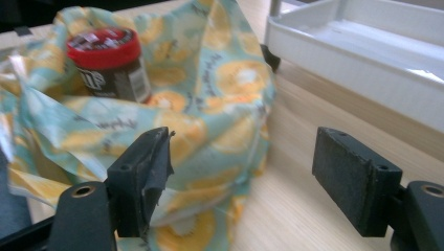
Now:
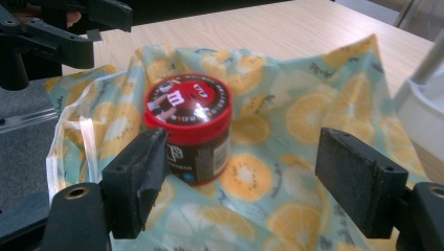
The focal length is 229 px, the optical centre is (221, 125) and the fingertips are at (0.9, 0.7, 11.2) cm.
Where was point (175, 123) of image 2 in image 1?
[91, 50]
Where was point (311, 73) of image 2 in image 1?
[194, 14]
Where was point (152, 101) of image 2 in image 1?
[72, 41]
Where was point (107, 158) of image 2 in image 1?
[35, 73]
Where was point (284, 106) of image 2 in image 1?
[187, 48]
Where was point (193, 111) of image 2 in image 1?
[104, 42]
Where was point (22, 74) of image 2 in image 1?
out of view
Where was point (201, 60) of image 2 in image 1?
[111, 14]
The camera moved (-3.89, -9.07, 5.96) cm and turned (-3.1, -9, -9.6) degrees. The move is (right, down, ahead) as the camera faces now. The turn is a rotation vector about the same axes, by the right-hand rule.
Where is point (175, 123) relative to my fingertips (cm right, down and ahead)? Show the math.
In image 1: (91, 50)
Lens distortion: small
With the camera's turn undone = (91, 50) rotated by (3.1, 9, 9.6) degrees = (147, 25)
Parallax in y = 25 - 123 = -98 px
Pixels from centre = 25 - 125 = -100 px
Depth = (focal length * move down - pixels from centre * move ahead) / parallax = (229 * (-9.07) - (-100) * 5.96) / (-98) = (-2077.03 - (-596)) / (-98) = -1481.03 / (-98) = 15.1 cm
Right of the camera = (x - centre x) * depth / focal length = (175 - 221) * 15.1 / 229 = -3.0 cm
Down from the camera = (y - centre y) * depth / focal length = (123 - 125) * 15.1 / 229 = -0.1 cm
From the fingertips = (right, down, depth) - fingertips = (-3.0, -0.1, 15.1) - (0.9, 0.7, 11.2) = (-3.9, -0.8, 3.9) cm
If I closed now, would that point be between the fingertips? no
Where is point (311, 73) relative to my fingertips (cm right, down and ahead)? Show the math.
In image 1: (194, 14)
Lens distortion: small
With the camera's turn undone = (194, 14) rotated by (3.1, 9, 9.6) degrees = (250, -2)
Parallax in y = -2 - 73 = -75 px
Pixels from centre = -2 - 125 = -127 px
Depth = (focal length * move down - pixels from centre * move ahead) / parallax = (229 * (-9.07) - (-127) * 5.96) / (-75) = (-2077.03 - (-756.92)) / (-75) = -1320.11 / (-75) = 17.6 cm
Right of the camera = (x - centre x) * depth / focal length = (311 - 221) * 17.6 / 229 = 6.9 cm
Down from the camera = (y - centre y) * depth / focal length = (73 - 125) * 17.6 / 229 = -4.0 cm
From the fingertips = (right, down, depth) - fingertips = (6.9, -4.0, 17.6) - (0.9, 0.7, 11.2) = (6.0, -4.7, 6.4) cm
If I closed now, would that point be between the fingertips? no
